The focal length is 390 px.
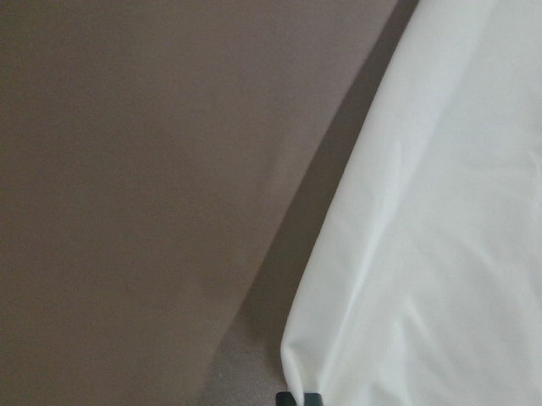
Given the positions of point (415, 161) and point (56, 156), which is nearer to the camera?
point (56, 156)

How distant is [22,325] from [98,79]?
11.0cm

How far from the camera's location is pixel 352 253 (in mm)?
181

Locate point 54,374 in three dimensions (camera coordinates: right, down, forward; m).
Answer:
(-0.094, 0.074, 0.170)

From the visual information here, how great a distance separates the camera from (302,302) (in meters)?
0.174

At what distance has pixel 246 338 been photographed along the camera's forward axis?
0.185 meters

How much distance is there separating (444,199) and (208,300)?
0.416 feet

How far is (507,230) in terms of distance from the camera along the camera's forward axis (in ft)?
0.669

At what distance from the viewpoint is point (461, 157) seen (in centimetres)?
20.0

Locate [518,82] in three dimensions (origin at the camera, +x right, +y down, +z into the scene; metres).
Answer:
(0.129, -0.064, 0.204)

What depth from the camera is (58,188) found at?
0.551ft

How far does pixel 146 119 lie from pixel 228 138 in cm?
3.7

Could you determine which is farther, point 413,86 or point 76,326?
point 413,86

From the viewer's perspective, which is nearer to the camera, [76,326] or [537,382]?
[76,326]

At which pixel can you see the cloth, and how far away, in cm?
(440,237), 19.8 cm

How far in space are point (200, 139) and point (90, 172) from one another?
4.9 cm

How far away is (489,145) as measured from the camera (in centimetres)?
20.3

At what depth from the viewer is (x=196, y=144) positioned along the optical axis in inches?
7.00
